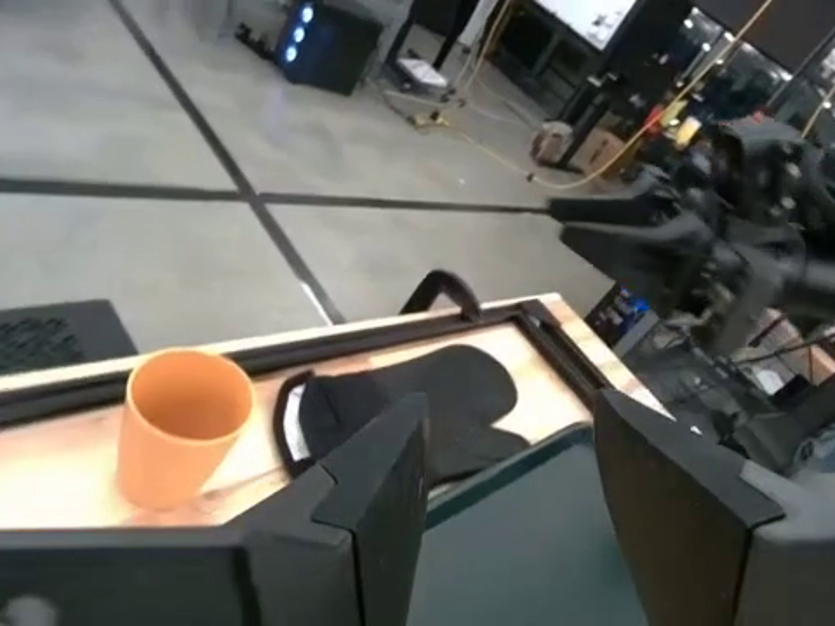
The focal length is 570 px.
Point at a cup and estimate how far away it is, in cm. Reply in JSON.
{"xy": [185, 423], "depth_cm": 41.2}
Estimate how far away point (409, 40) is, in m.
5.082
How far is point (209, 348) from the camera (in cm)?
51.7
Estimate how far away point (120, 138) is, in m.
2.130
